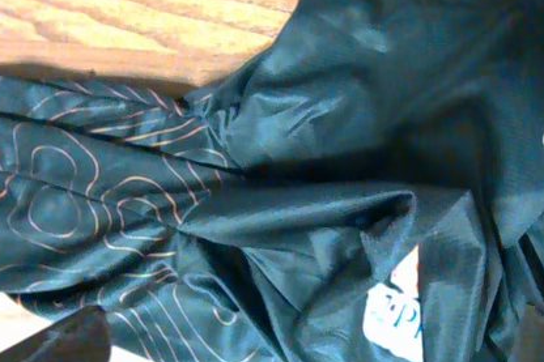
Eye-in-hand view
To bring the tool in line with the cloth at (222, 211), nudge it left.
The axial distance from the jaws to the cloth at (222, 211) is 13.3 centimeters.
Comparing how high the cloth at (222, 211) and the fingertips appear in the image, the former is higher.
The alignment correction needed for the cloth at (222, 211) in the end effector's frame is 4.8 centimeters left and 3.9 centimeters down.
